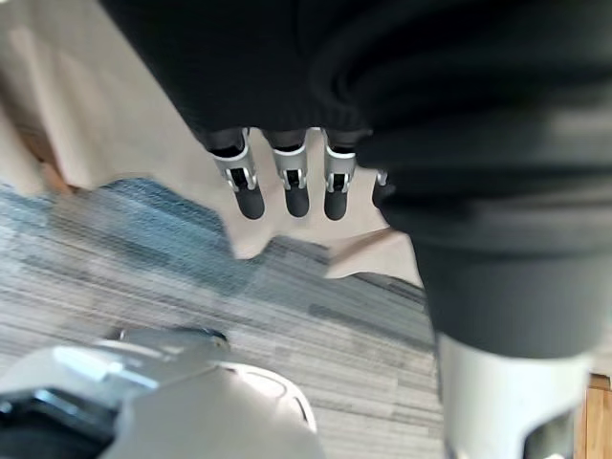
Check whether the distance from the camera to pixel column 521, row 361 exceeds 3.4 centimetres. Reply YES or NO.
YES
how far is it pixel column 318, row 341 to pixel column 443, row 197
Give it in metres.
Approximately 0.646 metres.
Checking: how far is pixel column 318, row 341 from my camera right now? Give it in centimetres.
Looks like 65.5 centimetres.
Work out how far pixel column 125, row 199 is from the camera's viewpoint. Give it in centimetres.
Around 48.9 centimetres.
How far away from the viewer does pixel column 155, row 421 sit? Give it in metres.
0.176 metres, roughly.
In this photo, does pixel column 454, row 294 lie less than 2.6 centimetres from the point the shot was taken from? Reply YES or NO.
NO
